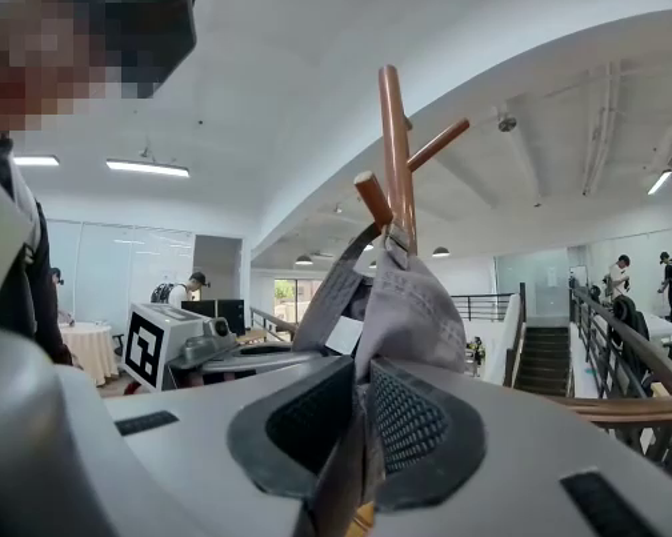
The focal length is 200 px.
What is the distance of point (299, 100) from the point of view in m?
2.227

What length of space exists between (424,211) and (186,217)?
564.8cm

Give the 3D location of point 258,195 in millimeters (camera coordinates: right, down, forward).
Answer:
(-1624, -1486, 3933)

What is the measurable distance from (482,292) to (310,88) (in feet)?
22.392

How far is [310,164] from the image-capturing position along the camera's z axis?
5.989 ft

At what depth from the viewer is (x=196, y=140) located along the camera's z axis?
274.1 cm

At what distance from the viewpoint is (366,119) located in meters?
1.120

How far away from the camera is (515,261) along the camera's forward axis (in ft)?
16.246

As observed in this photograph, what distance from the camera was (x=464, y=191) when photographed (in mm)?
3972

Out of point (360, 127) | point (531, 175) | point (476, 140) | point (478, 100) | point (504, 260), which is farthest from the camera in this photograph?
point (504, 260)

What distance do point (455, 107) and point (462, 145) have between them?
8.858 feet

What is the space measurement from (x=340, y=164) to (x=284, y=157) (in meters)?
1.792

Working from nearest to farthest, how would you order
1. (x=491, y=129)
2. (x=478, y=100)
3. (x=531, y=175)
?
(x=478, y=100) < (x=491, y=129) < (x=531, y=175)

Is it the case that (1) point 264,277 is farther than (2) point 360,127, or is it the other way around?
(1) point 264,277

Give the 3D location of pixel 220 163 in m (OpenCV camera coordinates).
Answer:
(-2.234, -1.959, 3.367)

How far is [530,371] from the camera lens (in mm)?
3070

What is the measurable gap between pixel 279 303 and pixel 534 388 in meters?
7.612

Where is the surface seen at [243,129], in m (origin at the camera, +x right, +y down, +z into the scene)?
(-1.501, -2.127, 2.677)

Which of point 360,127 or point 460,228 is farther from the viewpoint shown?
point 460,228

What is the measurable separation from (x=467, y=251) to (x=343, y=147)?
606.8 cm

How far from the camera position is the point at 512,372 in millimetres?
3120

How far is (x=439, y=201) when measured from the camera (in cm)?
464.5

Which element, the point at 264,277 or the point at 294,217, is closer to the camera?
the point at 294,217
